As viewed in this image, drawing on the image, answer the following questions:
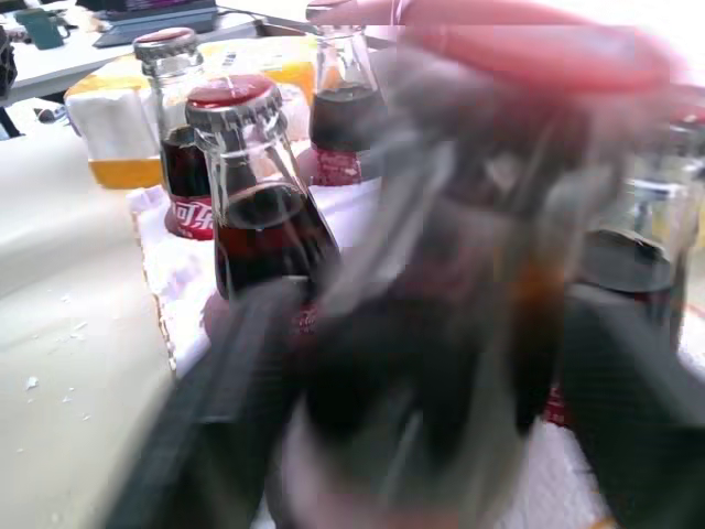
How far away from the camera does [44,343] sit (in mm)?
320

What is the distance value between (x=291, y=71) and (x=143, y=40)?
9.97 inches

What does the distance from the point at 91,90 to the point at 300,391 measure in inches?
18.22

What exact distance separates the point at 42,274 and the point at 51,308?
0.179 ft

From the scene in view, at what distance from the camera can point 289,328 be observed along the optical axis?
0.08 meters

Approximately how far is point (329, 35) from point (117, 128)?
0.30 m

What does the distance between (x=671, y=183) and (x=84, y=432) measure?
0.31 metres

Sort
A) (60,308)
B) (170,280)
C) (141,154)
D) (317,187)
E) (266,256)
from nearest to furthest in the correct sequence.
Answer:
(266,256) < (170,280) < (317,187) < (60,308) < (141,154)

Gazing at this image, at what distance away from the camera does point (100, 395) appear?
282mm

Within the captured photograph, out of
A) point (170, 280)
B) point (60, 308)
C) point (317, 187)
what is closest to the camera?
point (170, 280)

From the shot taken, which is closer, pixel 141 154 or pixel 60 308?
pixel 60 308

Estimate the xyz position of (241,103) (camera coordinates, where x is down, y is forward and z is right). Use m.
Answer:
(-0.048, 0.127, -0.032)

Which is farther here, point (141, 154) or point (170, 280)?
point (141, 154)

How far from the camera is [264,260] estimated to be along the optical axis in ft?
0.51

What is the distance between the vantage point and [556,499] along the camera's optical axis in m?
0.12

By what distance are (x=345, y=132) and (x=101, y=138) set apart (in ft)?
1.05

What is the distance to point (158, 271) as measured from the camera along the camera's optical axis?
21.7cm

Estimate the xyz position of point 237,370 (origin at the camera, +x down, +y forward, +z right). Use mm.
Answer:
(16, 65, -17)

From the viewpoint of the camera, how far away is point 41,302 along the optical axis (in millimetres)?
355

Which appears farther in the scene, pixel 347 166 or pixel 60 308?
pixel 60 308

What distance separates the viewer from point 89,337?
0.32 m

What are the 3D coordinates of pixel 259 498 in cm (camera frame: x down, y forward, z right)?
(3.8, 6.9, -1.4)

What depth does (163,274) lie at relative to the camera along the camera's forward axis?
21.4 centimetres
